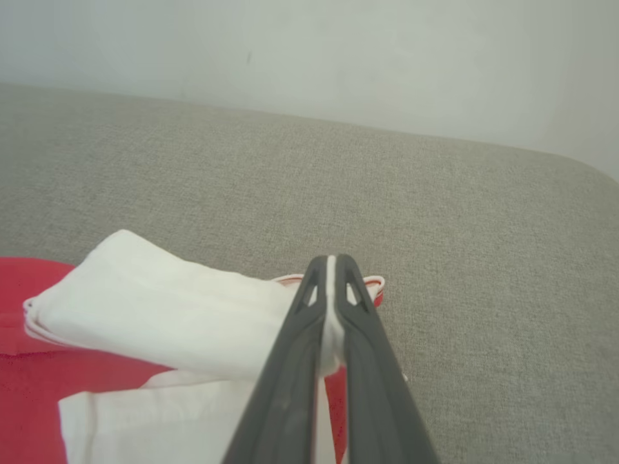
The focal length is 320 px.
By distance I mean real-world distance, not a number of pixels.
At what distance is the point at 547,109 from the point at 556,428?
1.492ft

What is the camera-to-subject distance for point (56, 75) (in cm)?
56.7

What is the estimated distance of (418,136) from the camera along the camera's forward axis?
1.167 ft

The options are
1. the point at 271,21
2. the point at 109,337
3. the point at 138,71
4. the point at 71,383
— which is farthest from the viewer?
the point at 138,71

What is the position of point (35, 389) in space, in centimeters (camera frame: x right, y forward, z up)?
(-13.4, 15.7, -7.7)

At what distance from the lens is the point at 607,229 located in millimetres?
252

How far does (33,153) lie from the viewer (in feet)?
0.965

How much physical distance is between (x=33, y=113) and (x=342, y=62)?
1.186 feet

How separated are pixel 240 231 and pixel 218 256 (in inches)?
0.98

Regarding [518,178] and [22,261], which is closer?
[22,261]

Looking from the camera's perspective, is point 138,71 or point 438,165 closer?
point 438,165

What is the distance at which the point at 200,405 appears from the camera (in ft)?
0.463

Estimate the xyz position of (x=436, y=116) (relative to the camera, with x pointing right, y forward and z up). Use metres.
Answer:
(0.193, 0.476, 0.176)

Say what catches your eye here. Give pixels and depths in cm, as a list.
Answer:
- white cloth (162, 310): 12.9 cm

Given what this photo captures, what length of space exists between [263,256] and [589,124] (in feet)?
1.703

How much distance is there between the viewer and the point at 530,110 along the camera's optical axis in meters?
0.437

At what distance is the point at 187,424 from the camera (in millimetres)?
137

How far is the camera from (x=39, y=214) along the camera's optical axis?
24.3 centimetres
